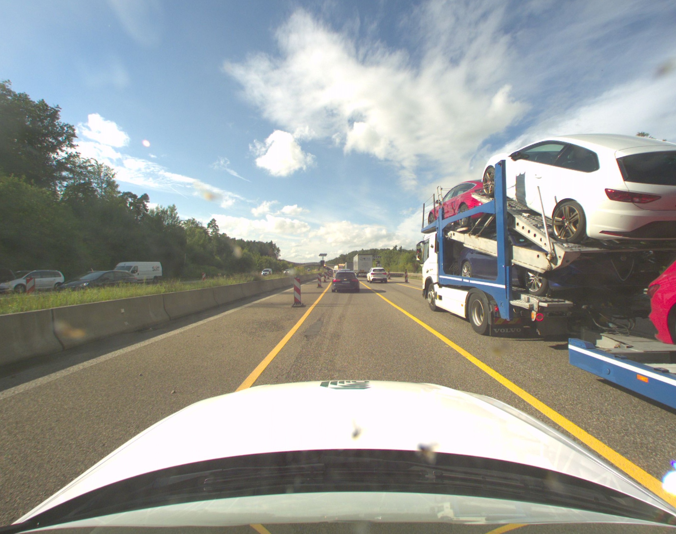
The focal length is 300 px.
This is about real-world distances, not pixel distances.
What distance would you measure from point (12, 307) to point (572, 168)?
10.2 meters

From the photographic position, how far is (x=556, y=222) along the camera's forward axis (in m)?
4.97

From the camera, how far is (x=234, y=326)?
8331mm

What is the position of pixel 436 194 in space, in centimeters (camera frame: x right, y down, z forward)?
(320, -232, 974)

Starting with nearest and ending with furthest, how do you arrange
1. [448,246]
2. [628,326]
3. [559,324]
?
1. [628,326]
2. [559,324]
3. [448,246]

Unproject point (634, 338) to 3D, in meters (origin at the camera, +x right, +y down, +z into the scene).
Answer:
(4.35, 1.04, 4.38)

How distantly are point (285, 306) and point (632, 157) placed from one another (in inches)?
434

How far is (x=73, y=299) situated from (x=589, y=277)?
32.6 feet

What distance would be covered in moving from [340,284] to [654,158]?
15893mm

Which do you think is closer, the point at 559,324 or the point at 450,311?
the point at 559,324

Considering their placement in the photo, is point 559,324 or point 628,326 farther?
point 559,324

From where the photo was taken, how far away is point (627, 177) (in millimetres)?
3788

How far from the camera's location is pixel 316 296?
56.4ft

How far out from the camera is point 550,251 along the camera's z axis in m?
4.59

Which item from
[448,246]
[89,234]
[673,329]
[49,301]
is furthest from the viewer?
[89,234]

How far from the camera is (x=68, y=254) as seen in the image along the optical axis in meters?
29.6

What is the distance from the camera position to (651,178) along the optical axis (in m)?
3.66

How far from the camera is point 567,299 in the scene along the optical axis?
4954 mm

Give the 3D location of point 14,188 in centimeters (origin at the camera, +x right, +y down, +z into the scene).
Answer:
(-2629, -629, 2466)

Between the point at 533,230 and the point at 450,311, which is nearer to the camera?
the point at 533,230

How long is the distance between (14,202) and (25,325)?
91.3 ft

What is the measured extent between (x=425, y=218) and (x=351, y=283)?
8.69 meters

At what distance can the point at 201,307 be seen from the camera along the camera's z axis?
11.5m
